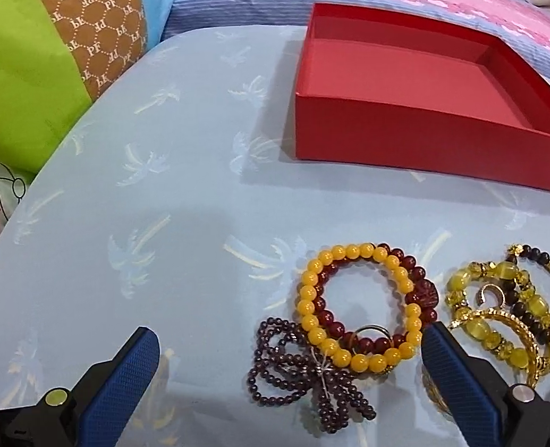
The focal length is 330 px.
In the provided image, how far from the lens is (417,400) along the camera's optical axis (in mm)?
120

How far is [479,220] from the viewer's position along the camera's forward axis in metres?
0.177

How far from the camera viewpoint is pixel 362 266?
0.164 metres

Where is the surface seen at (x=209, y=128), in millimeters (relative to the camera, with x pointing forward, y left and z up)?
(240, 50, 73)

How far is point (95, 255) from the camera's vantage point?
0.565ft

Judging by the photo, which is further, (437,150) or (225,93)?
(225,93)

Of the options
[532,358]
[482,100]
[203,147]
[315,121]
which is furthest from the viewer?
[482,100]

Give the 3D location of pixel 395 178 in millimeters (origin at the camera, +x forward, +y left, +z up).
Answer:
(201, -78, 29)

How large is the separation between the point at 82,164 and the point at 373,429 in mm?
260

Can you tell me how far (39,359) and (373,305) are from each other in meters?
0.180

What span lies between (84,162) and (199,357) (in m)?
0.182

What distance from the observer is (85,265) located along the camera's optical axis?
16.8 centimetres

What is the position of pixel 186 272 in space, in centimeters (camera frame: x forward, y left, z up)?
(16.5, 4.6, -2.5)

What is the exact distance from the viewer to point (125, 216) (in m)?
0.190

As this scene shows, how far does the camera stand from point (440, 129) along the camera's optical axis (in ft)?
0.576

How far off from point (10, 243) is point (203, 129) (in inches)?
6.77

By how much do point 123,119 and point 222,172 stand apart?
0.416ft

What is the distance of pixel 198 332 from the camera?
14.5cm

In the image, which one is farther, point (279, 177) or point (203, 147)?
point (203, 147)

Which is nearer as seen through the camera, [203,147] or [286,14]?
[203,147]

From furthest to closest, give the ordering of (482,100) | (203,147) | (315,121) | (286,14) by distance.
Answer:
(286,14)
(482,100)
(203,147)
(315,121)

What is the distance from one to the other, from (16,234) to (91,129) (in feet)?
0.384

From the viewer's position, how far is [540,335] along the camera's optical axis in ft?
0.417
